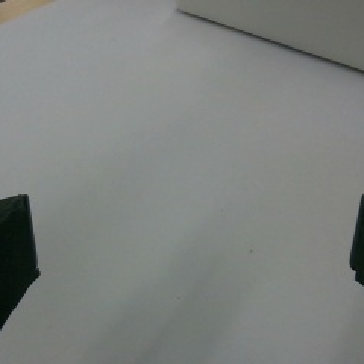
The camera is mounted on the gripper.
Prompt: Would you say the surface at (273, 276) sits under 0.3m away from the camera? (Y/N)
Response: Y.

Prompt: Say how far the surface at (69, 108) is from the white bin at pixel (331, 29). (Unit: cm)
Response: 24.7cm.

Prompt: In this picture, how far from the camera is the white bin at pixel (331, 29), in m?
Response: 0.306m.

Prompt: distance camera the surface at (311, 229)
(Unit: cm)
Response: 21.3cm.

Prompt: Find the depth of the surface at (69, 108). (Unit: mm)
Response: 276mm.

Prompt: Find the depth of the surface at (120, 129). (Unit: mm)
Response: 262mm.

